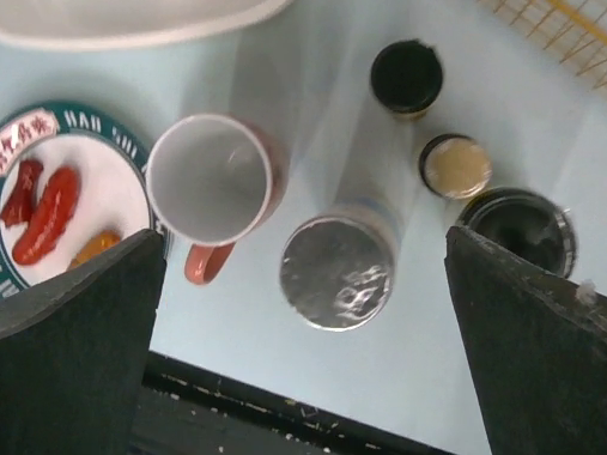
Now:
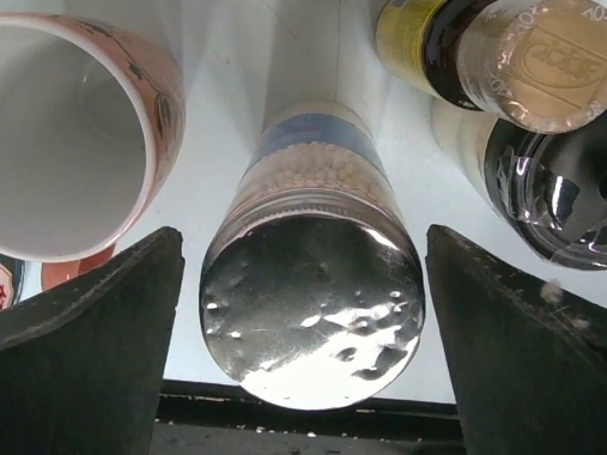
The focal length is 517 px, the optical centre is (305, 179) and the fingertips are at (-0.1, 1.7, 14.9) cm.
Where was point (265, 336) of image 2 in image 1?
[309, 281]
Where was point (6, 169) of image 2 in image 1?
[186, 194]
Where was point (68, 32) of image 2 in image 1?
[243, 127]
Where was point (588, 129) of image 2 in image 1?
[501, 214]
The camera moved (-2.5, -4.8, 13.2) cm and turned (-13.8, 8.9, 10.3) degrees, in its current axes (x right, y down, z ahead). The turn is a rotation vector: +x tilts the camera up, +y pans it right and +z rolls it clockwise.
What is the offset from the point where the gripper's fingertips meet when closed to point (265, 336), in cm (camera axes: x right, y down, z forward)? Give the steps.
Same point in image 1: (309, 281)
Lens distortion: small
With the camera's turn undone = (309, 281) rotated by (13.8, -8.9, -10.3) degrees = (236, 161)
Shift in y = 161 - 336 = -175 px
Pixels from centre = 161 - 179 = -18 px
Depth = (focal length * move down - pixels from centre * move ahead) / shift = (517 * (-4.8) - (-18) * 13.2) / (-175) = (-2481.6 - (-237.6)) / (-175) = -2244 / (-175) = 12.8 cm
Right of the camera = (x - centre x) * depth / focal length = (265 - 305) * 12.8 / 517 = -1.0 cm
Down from the camera = (y - centre y) * depth / focal length = (336 - 179) * 12.8 / 517 = 3.9 cm
From the fingertips = (right, down, depth) - fingertips = (-1.0, 3.9, 12.8) - (-0.1, 1.7, 14.9) = (-0.9, 2.2, -2.1) cm
Between the fingers? maybe
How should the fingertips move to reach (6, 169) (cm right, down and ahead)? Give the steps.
Same point in image 1: (186, 194)
Lens distortion: small
With the camera's turn undone = (186, 194) rotated by (13.8, -8.9, -10.3) degrees = (88, 96)
Shift in x = 88 - 6 = 82 px
Pixels from centre = 88 - 305 = -217 px
Depth = (focal length * move right - pixels from centre * move ahead) / shift = (517 * (-2.5) - (-217) * 13.2) / 82 = (-1292.5 - (-2864.4)) / 82 = 1571.9 / 82 = 19.2 cm
Right of the camera ~ -11.3 cm
Down from the camera ~ -0.4 cm
From the fingertips = (right, down, depth) - fingertips = (-11.3, -0.4, 19.2) - (-0.1, 1.7, 14.9) = (-11.2, -2.1, 4.3) cm
Between the fingers? no
